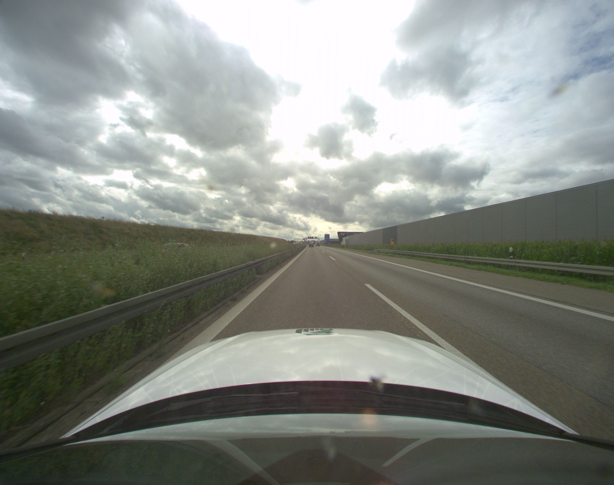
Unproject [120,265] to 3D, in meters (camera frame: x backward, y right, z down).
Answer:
(-3.48, -2.89, 0.36)

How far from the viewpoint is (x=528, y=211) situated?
60.8 metres

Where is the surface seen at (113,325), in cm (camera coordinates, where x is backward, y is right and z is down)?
(-297, -256, 107)

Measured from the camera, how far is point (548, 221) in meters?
55.3

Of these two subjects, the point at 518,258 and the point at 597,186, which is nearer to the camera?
the point at 518,258

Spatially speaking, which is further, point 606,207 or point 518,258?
point 606,207

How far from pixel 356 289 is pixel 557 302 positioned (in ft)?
16.2

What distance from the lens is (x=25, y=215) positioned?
73.2ft

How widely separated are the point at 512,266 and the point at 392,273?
9.95m

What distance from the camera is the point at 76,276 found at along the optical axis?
2.73 metres

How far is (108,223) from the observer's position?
96.8 ft

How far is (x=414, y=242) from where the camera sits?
32865 mm

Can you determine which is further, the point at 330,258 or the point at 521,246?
the point at 330,258

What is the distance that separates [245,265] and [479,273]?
11.2 meters

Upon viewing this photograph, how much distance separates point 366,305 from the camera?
5.45 m

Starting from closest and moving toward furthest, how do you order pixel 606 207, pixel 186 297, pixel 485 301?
1. pixel 186 297
2. pixel 485 301
3. pixel 606 207

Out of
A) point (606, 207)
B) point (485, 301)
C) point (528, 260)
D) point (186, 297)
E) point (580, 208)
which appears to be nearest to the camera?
point (186, 297)

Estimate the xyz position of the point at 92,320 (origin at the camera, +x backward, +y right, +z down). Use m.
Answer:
(-2.80, -2.67, 0.96)

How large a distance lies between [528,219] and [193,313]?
8216 centimetres

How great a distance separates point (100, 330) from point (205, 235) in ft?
194

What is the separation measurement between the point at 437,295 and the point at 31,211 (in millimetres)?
34538

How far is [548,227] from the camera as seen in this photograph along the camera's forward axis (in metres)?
55.2

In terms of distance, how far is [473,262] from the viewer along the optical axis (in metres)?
15.9
